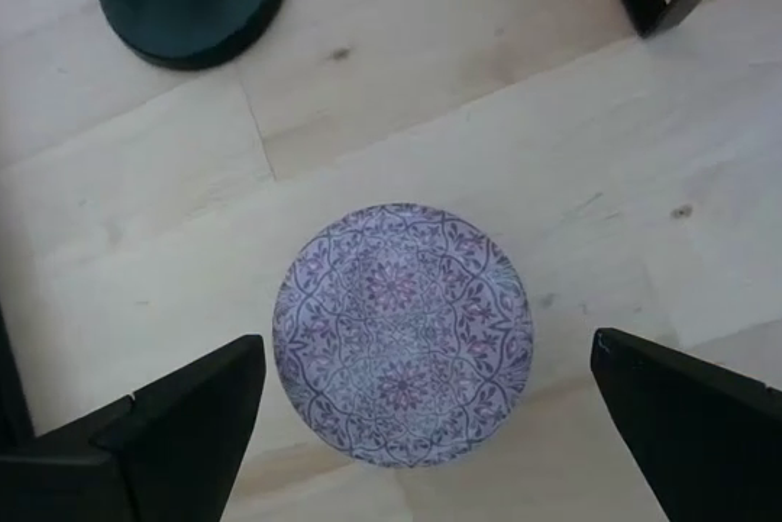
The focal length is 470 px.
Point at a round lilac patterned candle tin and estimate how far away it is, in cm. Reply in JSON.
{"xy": [404, 321], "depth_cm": 10.9}
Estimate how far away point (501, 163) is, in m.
0.147
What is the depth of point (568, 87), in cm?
14.4
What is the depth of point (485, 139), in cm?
14.8
